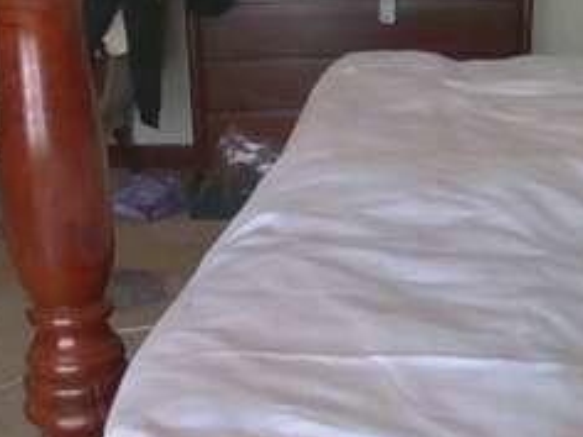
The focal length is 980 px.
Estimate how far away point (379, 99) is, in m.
1.420
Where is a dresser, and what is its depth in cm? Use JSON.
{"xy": [307, 1], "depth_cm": 327.0}
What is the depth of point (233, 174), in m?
3.333
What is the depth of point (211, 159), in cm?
345.4
